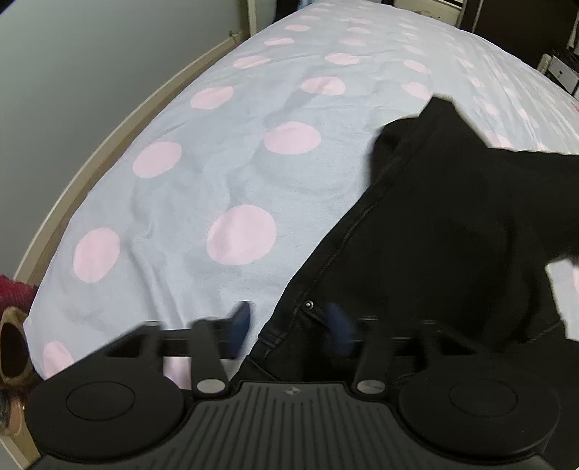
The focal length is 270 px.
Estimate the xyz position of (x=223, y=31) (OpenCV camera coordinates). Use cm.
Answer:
(-38.5, -119.3, 125.7)

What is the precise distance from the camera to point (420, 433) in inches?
1.63

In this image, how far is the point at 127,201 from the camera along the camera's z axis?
11.62 inches

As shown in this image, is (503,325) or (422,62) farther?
(422,62)

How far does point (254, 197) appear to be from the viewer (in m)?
0.29

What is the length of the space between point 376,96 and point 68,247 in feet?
1.64

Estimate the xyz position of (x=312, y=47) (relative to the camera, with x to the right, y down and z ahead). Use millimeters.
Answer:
(48, -409, 500)

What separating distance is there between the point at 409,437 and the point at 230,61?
593 millimetres

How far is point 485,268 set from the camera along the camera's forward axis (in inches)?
7.66

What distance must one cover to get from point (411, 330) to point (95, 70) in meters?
1.23

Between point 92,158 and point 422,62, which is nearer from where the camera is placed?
point 422,62

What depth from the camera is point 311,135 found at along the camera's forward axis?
34.0 centimetres

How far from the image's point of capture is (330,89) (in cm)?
40.0

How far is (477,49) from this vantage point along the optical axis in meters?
0.67

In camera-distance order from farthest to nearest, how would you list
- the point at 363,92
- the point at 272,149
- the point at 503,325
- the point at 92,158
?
the point at 92,158 → the point at 363,92 → the point at 272,149 → the point at 503,325

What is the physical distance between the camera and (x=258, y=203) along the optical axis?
0.947 ft

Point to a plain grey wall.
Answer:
(89, 53)

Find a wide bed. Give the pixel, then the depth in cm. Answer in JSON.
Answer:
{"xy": [254, 151], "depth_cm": 32.7}

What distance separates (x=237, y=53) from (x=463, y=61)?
618 millimetres
